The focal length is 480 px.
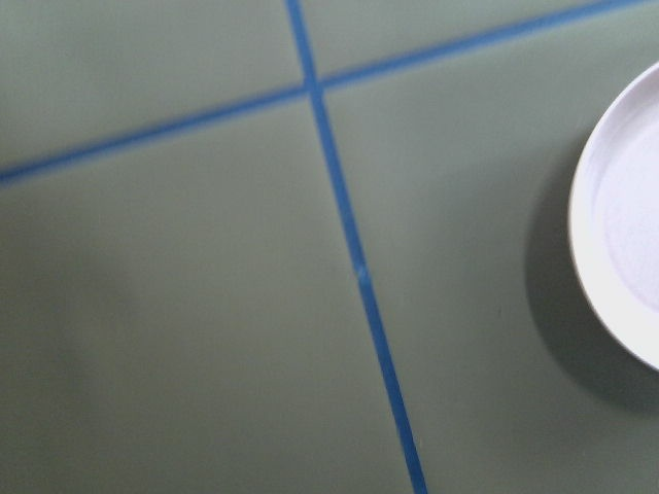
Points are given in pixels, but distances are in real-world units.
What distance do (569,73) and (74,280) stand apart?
15.11 inches

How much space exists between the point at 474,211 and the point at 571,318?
10.5 cm

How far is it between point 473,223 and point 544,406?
142 mm

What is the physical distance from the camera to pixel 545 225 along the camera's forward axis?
13.45 inches

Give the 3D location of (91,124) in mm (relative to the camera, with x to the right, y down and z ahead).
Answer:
(-171, -90, 343)

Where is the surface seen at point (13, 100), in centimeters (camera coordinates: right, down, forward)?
(-22.7, -10.8, 34.3)

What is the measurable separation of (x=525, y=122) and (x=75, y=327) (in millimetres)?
356

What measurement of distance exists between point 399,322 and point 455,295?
0.04m

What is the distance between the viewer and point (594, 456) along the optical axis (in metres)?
0.35

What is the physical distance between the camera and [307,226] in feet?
1.13

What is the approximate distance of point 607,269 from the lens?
337 mm

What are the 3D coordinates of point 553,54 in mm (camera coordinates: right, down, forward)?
(157, -138, 336)

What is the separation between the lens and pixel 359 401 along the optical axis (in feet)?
1.14

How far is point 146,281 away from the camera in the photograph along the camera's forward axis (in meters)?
0.35

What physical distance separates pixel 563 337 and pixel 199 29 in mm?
340

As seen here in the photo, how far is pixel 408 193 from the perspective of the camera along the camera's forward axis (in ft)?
1.12

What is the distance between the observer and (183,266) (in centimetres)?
34.6

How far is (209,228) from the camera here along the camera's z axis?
0.34 meters
